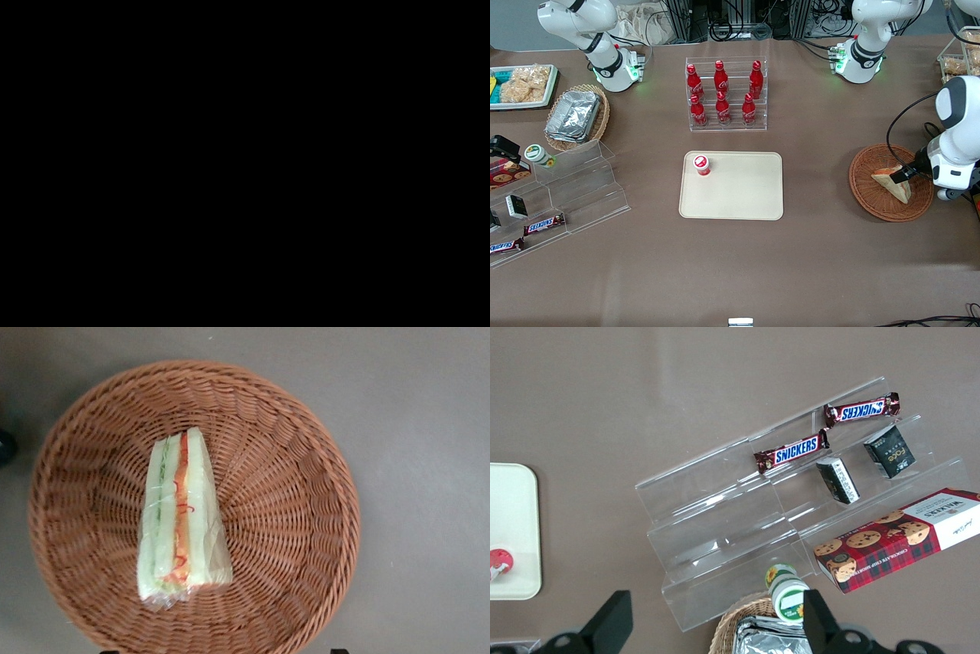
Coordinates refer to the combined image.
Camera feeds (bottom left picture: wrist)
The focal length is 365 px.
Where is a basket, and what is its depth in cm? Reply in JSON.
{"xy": [284, 600], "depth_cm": 37.0}
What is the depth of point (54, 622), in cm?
39.5
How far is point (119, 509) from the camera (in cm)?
35.4
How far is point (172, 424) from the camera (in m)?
0.336
